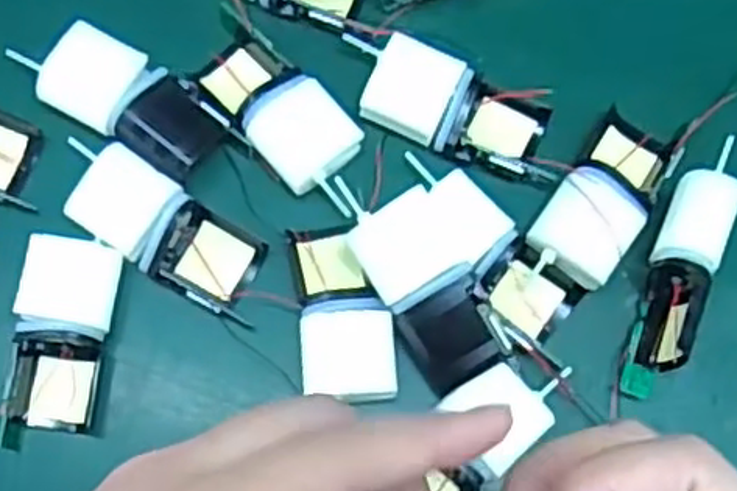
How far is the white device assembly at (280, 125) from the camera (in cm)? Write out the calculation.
Edges: (210, 63), (351, 217)
Actual span ≈ 8.7 cm
Span in pixels = √((351 − 210)² + (217 − 63)²) = 209 px
Focal length ≈ 980 px
Depth = focal length × actual span / span in pixels = 980 × 8.7 / 209 = 40.8 cm
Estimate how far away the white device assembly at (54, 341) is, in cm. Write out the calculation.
Edges: (54, 235), (14, 448)
Actual span ≈ 8.8 cm
Span in pixels = √((54 − 14)² + (448 − 235)²) = 217 px
Depth = focal length × actual span / span in pixels = 980 × 8.8 / 217 = 39.7 cm
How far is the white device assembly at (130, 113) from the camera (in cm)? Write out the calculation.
Edges: (6, 49), (202, 161)
Actual span ≈ 9.4 cm
Span in pixels = √((202 − 6)² + (161 − 49)²) = 226 px
Depth = focal length × actual span / span in pixels = 980 × 9.4 / 226 = 40.8 cm
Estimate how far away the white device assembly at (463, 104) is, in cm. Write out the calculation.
Edges: (362, 90), (540, 172)
Actual span ≈ 8.2 cm
Span in pixels = √((540 − 362)² + (172 − 90)²) = 196 px
Depth = focal length × actual span / span in pixels = 980 × 8.2 / 196 = 41.0 cm
